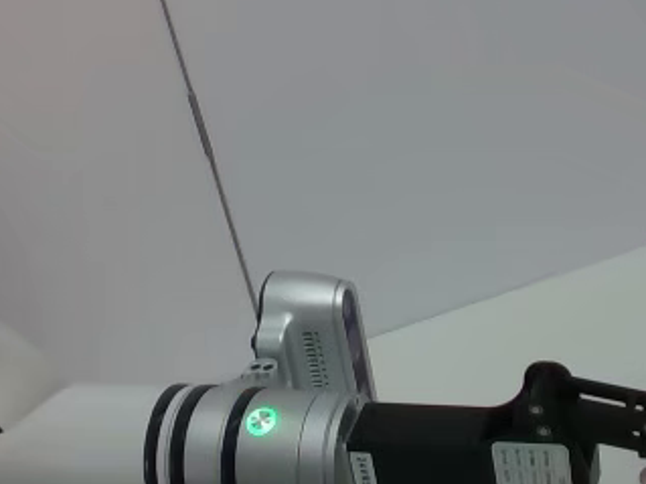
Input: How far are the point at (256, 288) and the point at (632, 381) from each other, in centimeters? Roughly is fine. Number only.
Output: 31
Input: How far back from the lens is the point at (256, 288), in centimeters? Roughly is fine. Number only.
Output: 89
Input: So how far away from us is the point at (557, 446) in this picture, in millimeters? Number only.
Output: 450
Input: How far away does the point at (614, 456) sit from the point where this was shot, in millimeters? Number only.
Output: 589
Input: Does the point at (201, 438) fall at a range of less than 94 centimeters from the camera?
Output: yes
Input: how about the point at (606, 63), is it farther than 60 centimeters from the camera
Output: yes
